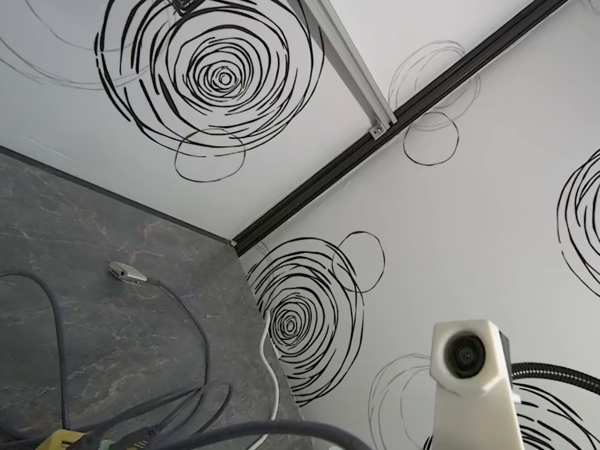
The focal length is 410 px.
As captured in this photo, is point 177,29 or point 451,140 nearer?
point 177,29

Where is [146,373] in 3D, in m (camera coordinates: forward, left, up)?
(0.550, 0.176, -0.168)

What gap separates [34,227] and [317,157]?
19.29 inches

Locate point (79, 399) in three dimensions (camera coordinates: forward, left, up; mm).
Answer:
(466, 209, -162)

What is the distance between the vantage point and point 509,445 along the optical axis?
172mm

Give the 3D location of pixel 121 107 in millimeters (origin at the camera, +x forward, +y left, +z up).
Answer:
(654, 239, 154)

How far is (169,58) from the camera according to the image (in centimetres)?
62.7

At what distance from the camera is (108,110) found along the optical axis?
650 mm

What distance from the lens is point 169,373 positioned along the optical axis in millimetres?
572

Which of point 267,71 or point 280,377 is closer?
point 267,71

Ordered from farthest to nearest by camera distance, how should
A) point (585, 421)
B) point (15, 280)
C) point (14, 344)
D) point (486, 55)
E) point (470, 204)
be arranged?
point (486, 55) → point (470, 204) → point (585, 421) → point (15, 280) → point (14, 344)

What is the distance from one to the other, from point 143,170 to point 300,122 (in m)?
0.271

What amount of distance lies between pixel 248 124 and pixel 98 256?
0.300 meters

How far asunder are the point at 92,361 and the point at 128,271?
4.90 inches

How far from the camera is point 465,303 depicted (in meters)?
0.700

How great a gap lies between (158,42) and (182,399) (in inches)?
17.17

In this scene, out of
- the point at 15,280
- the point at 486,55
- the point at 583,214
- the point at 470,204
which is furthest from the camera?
the point at 486,55

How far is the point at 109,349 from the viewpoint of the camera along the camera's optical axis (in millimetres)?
530

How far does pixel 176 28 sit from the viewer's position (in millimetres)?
601

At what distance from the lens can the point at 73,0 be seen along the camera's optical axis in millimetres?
541

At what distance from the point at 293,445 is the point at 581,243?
0.573 metres

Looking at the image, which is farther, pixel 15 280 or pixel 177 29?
pixel 177 29

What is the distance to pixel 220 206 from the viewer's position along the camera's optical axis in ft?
2.889
